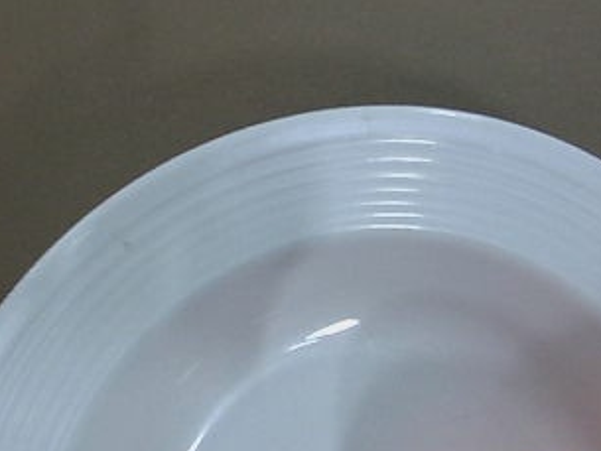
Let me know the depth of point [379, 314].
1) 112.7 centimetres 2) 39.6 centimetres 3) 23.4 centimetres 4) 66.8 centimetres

3) 23.4 centimetres

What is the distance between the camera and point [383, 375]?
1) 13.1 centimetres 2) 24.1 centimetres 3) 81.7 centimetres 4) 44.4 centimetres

2) 24.1 centimetres

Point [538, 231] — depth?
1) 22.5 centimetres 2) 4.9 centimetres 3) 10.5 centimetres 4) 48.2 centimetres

1) 22.5 centimetres

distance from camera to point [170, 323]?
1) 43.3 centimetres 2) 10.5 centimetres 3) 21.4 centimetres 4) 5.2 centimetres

3) 21.4 centimetres

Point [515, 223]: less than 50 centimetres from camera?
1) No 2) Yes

2) Yes

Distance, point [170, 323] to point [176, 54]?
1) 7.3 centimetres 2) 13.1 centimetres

1) 7.3 centimetres

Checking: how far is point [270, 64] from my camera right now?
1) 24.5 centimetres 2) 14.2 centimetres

1) 24.5 centimetres

